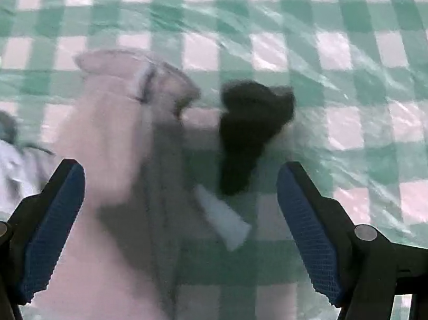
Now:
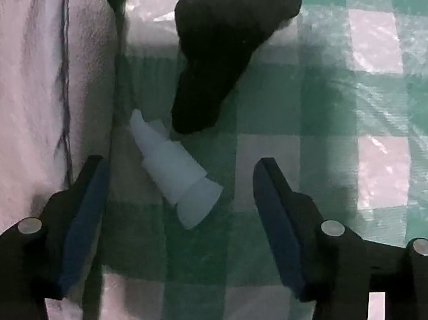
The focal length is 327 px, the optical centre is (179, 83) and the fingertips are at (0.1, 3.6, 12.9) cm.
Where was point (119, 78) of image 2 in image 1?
[182, 162]
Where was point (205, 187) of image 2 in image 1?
[241, 226]
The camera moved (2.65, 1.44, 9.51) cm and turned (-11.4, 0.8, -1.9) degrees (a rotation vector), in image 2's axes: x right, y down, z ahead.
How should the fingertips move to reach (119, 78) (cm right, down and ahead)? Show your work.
Match in image 1: (182, 162)
Lens distortion: small
Corrected for the turn = (182, 162) rotated by (11.4, -0.8, 1.9) degrees = (176, 95)
Shift in x = 176 - 119 = 57 px
Pixels from centre = 176 - 179 = -3 px
Depth = (focal length * move right - pixels from centre * move ahead) / shift = (327 * 2.65 - (-3) * 9.51) / 57 = (866.55 - (-28.53)) / 57 = 895.08 / 57 = 15.7 cm
Right of the camera = (x - centre x) * depth / focal length = (119 - 179) * 15.7 / 327 = -2.9 cm
Down from the camera = (y - centre y) * depth / focal length = (78 - 83) * 15.7 / 327 = -0.2 cm
Offset = (right, down, depth) - fingertips = (-2.9, -0.2, 15.7) - (0.1, 3.6, 12.9) = (-3.0, -3.8, 2.8) cm
Between the fingers? no
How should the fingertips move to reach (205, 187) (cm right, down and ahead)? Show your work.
Match in image 1: (241, 226)
Lens distortion: too large to triangulate
Depth by eye: about 12.9 cm
Right of the camera: about 1.1 cm
Down from the camera: about 4.3 cm
Offset = (right, down, depth) - fingertips = (1.1, 4.3, 12.9) - (0.1, 3.6, 12.9) = (1.0, 0.7, 0.0) cm
Between the fingers? yes
